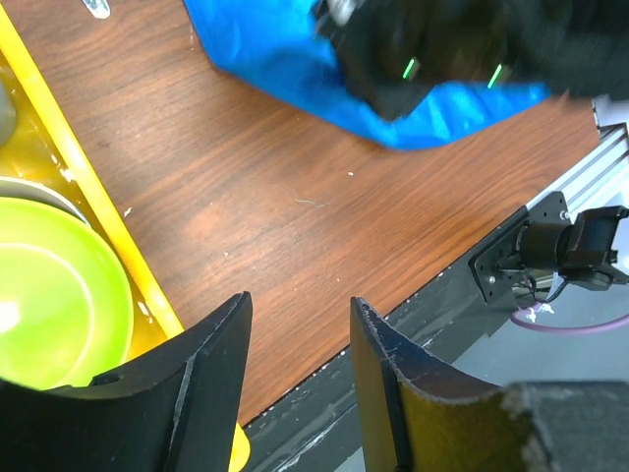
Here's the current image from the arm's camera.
* **fingertip approach offset of the green plate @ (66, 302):** 1.9 inches
* **the green plate side-to-side offset from the fingertips:** left by 5.9 inches
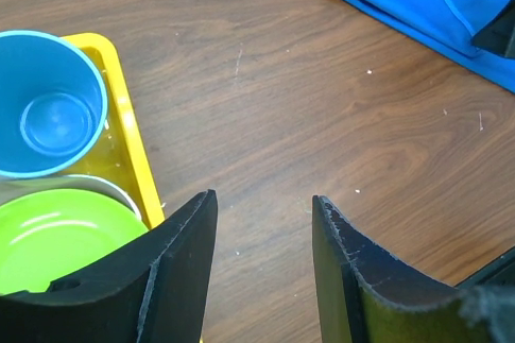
* **fingertip approach offset of the small round blue cup:** 6.5 inches
* **the green plate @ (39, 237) side-to-side offset from the fingertips:** left by 6.7 inches
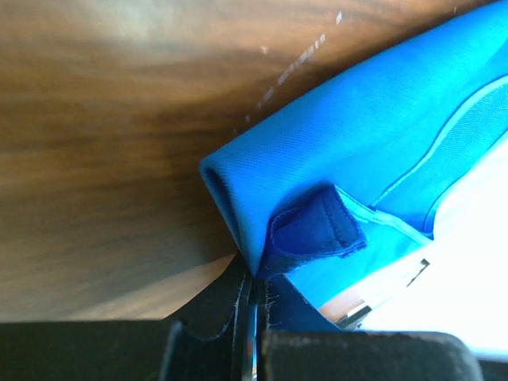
* **fingertip approach offset of the blue cloth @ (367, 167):** 1.5 inches
* **the blue cloth side-to-side offset from the fingertips:** right by 2.0 inches
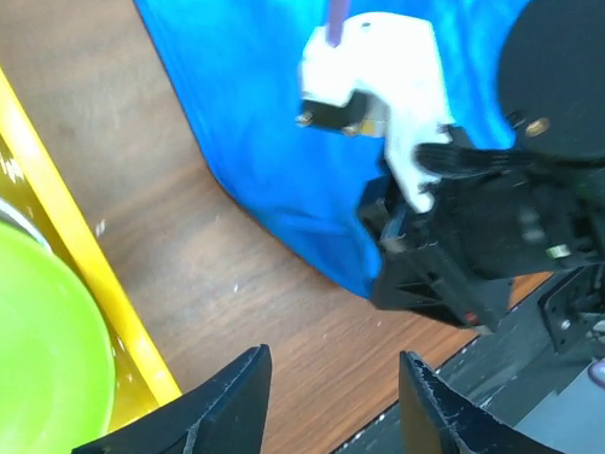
* **fingertip approach offset of the green plate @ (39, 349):** 1.3 inches
* **the green plate side-to-side offset from the fingertips:** left by 5.2 inches
